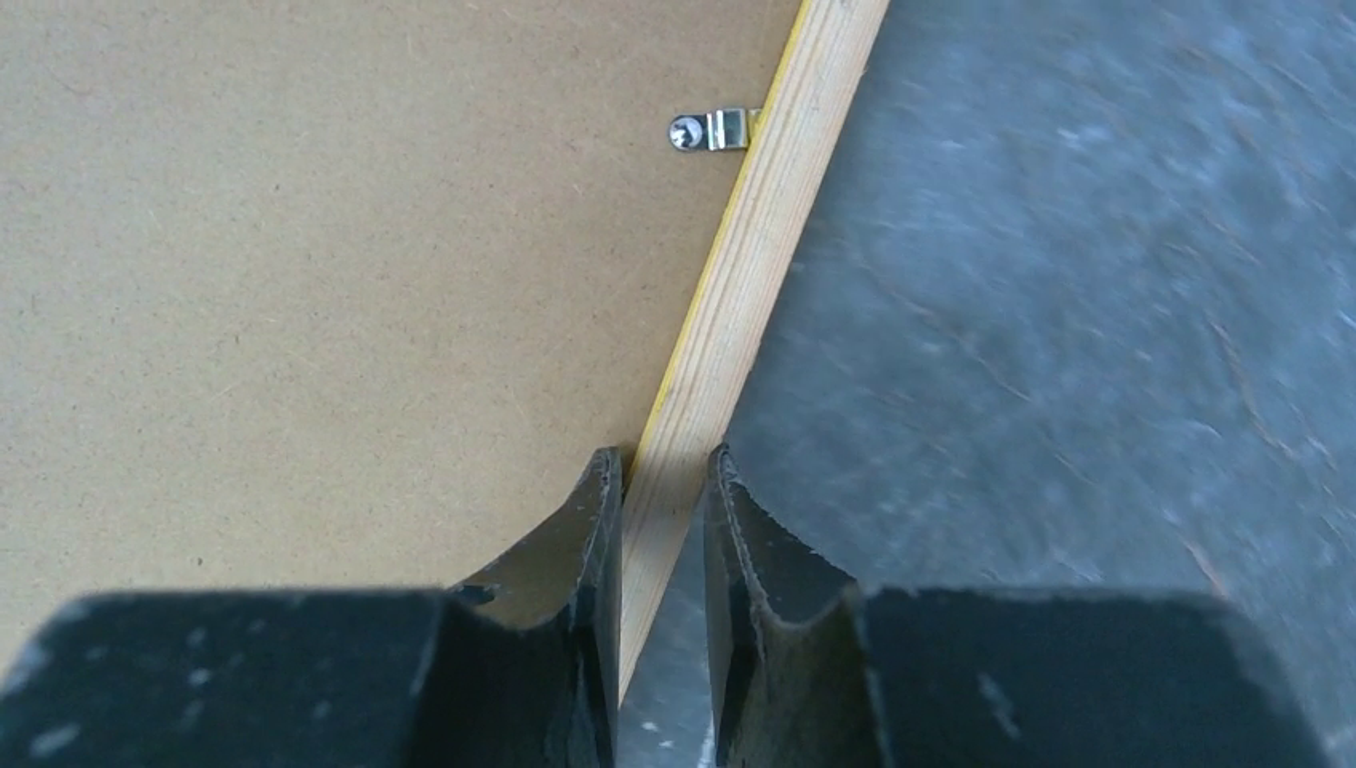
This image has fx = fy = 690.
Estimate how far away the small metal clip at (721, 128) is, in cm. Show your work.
Real span ≈ 1.8 cm
Endpoints: (669, 131), (753, 127)
Span in the image = √((753 - 669)² + (131 - 127)²) = 84 px
Depth = focal length × real span / span in the image = 690 × 1.8 / 84 = 14.8 cm
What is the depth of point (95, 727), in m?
0.031
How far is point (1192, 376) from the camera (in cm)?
17.4
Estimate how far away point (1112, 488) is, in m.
0.175
